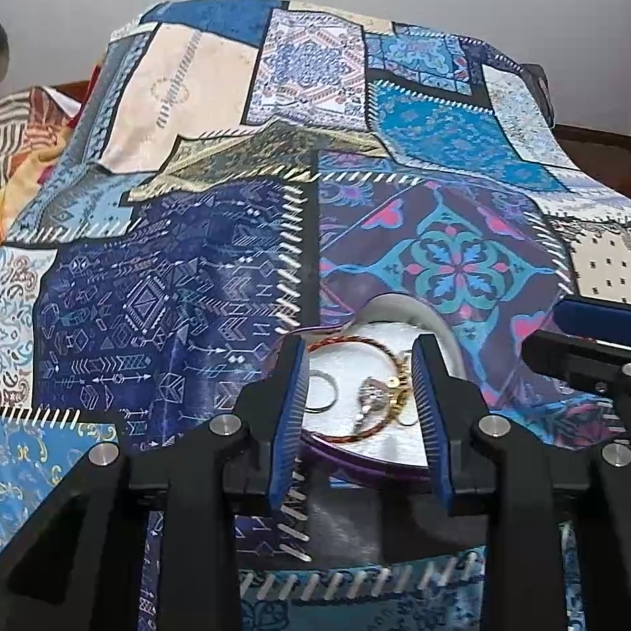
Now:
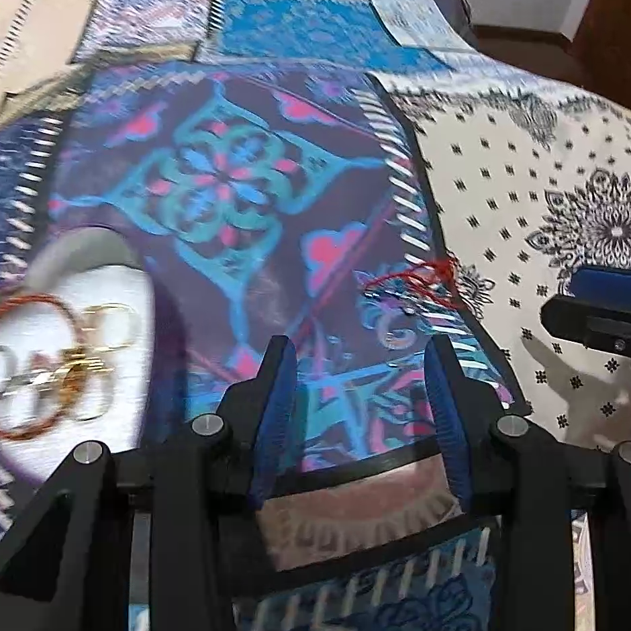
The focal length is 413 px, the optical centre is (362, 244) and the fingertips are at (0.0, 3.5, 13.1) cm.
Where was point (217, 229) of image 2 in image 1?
[458, 305]
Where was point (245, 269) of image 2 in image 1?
[478, 335]
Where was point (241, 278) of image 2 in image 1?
[476, 341]
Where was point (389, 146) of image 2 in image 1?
[556, 259]
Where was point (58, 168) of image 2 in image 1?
[320, 236]
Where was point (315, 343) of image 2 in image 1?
[520, 387]
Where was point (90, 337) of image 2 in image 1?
[407, 371]
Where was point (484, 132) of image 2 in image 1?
[608, 252]
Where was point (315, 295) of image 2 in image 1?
[520, 356]
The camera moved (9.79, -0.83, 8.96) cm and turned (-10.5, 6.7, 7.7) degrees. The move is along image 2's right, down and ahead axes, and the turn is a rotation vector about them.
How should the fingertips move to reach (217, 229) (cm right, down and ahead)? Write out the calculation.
Same point in image 1: (458, 305)
Lens distortion: small
Corrected for the turn = (458, 305) rotated by (10.5, -6.7, -7.7) degrees = (410, 219)
Parallax in x = 410 - 217 = 193 px
Pixels from centre = 410 - 362 = 48 px
Depth = (focal length * move right - pixels from centre * move ahead) / parallax = (413 * 9.79 - 48 * 8.96) / 193 = (4043.27 - 430.08) / 193 = 3613.19 / 193 = 18.7 cm
Right of the camera ~ -6.8 cm
Down from the camera ~ -0.7 cm
Offset = (right, down, depth) - fingertips = (-6.8, -0.7, 18.7) - (0.0, 3.5, 13.1) = (-6.8, -4.2, 5.6) cm
Between the fingers? no
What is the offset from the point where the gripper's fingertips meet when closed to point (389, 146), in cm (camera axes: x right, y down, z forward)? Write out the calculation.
Same point in image 1: (556, 259)
Lens distortion: too large to triangulate
Depth by eye ~ 21.8 cm
Right of the camera = (x - centre x) * depth / focal length = (389 - 362) * 21.8 / 413 = 1.4 cm
Down from the camera = (y - centre y) * depth / focal length = (146 - 244) * 21.8 / 413 = -5.2 cm
Offset = (right, down, depth) - fingertips = (1.4, -5.2, 21.8) - (0.0, 3.5, 13.1) = (1.4, -8.7, 8.7) cm
Between the fingers? no
